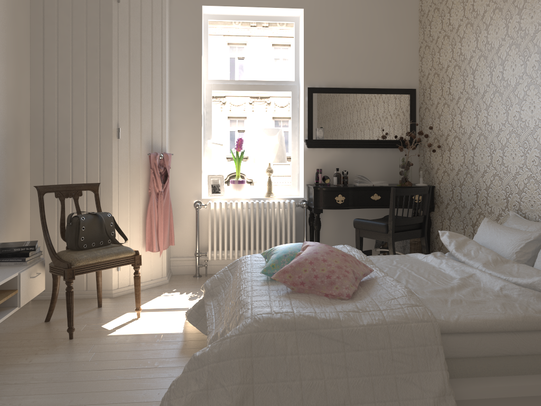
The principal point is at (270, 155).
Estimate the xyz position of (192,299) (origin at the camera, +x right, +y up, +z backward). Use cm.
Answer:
(-60, -109, -354)

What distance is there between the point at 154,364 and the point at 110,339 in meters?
0.47

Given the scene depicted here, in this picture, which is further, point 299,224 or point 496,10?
point 299,224

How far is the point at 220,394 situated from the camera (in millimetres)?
1512

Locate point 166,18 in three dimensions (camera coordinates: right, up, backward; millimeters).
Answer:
(-893, 1174, -3990)

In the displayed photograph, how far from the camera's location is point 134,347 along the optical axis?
266 cm

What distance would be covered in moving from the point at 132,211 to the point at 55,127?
870 mm

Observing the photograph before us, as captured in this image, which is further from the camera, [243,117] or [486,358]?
[243,117]

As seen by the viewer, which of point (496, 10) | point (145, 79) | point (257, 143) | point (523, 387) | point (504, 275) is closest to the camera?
point (523, 387)

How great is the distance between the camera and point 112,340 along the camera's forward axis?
2750mm

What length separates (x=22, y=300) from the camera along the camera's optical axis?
2.63 metres

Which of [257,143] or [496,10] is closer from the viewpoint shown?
[496,10]

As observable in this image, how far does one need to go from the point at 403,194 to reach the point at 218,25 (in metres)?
2.46

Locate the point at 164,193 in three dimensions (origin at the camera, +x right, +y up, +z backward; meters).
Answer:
(-0.90, -0.32, -3.95)

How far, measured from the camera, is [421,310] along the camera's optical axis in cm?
171

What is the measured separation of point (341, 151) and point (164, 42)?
6.19ft

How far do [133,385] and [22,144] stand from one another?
2.03 metres

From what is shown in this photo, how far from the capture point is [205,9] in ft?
14.5

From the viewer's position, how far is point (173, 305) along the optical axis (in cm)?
339

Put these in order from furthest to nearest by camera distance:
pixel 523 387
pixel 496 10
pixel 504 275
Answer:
pixel 496 10 → pixel 504 275 → pixel 523 387

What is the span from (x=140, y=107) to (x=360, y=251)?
2159 mm

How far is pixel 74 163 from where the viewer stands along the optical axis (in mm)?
3569

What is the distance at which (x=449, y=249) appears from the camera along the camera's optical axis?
271 cm
